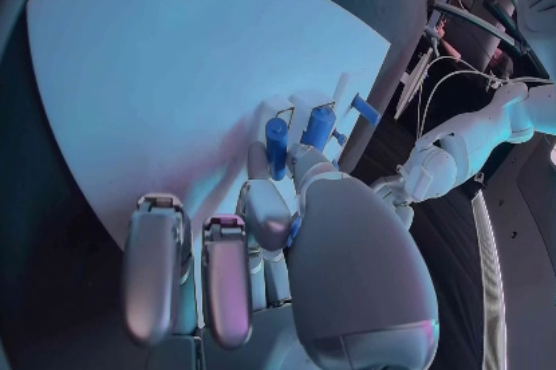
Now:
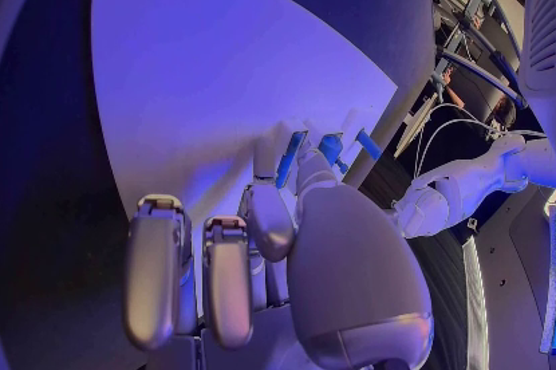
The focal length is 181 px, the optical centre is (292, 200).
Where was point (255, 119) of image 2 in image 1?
[232, 106]
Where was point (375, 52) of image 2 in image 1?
[361, 9]
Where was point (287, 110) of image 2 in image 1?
[268, 88]
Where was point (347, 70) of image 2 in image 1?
[332, 32]
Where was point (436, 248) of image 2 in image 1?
[446, 208]
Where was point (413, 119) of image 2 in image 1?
[410, 78]
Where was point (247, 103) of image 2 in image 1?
[219, 91]
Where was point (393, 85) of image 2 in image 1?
[385, 42]
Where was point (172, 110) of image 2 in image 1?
[135, 121]
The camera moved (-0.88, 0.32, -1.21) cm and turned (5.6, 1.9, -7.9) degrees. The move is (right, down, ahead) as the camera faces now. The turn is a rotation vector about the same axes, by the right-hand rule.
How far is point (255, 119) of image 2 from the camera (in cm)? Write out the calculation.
Match in image 1: (232, 106)
Lens distortion: too large to triangulate
Depth ~ 11.4 cm
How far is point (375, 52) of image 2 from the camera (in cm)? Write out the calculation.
Match in image 1: (361, 9)
Lens distortion: too large to triangulate
Depth ~ 16.3 cm
